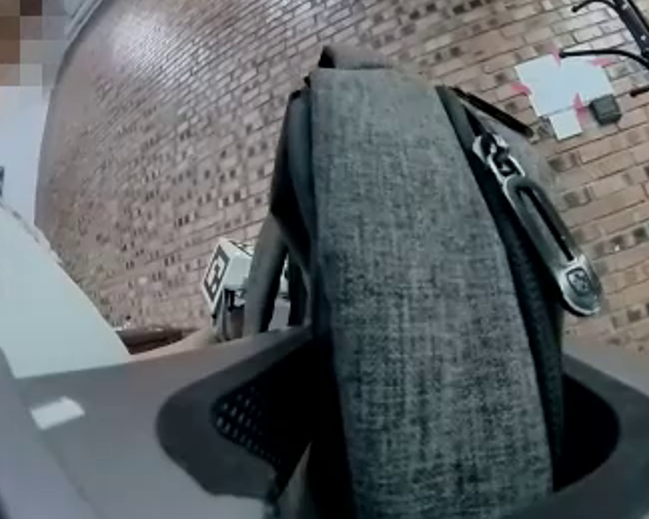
> The backpack @ (421, 333) closer than 5 cm to the lens?
no
> In this picture, how far from the camera is the point at (409, 165) (cm)?
8.0 cm
> Roughly how far is the backpack @ (421, 333) from the point at (419, 183) in the actual scene (cm)?
4.0 cm
> How much further from the camera does the point at (145, 97) appear to be than the point at (539, 145) (cm)?
125.9 cm
> Distance to the point at (175, 173) exceeds distance to the point at (467, 379) by how much (cm)?
168.0 cm
